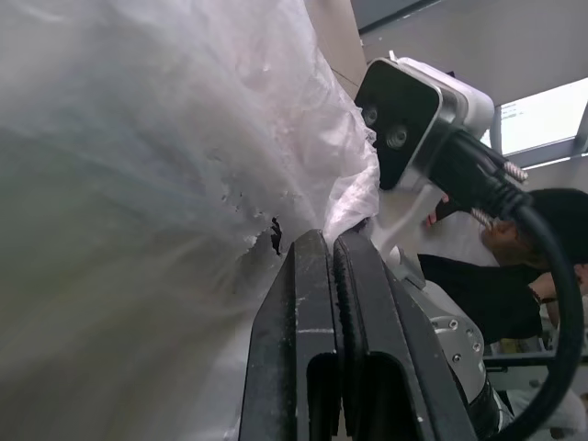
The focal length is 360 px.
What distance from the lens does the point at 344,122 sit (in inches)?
3.86

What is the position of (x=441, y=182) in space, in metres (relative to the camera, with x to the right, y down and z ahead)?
(0.055, -0.015, 0.135)

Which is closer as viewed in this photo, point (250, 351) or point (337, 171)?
point (250, 351)

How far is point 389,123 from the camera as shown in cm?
13.5

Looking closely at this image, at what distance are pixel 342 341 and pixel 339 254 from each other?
0.068 ft

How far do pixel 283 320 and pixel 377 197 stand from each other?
47 mm

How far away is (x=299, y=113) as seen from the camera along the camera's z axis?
0.097m

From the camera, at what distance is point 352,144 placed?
9.8 cm

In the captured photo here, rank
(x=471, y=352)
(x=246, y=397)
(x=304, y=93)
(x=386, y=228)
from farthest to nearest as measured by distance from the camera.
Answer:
(x=471, y=352)
(x=386, y=228)
(x=304, y=93)
(x=246, y=397)

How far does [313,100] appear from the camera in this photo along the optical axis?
0.097 meters

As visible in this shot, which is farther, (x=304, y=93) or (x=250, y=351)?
(x=304, y=93)

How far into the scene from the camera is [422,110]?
0.127m

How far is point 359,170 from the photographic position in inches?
3.86

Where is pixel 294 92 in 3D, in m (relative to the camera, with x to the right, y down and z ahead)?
(0.000, -0.035, 0.096)

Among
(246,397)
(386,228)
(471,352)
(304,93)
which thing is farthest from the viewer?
(471,352)

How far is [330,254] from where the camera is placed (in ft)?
0.266

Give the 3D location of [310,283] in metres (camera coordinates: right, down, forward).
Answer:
(0.003, 0.012, 0.069)

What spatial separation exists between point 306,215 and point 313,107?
0.096 feet

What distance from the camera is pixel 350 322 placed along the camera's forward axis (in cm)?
6.4

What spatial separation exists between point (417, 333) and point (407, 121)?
9.0 centimetres

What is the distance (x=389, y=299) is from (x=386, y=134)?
0.279 ft

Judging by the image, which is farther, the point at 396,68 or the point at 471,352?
the point at 471,352

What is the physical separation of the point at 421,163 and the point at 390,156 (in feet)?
0.038
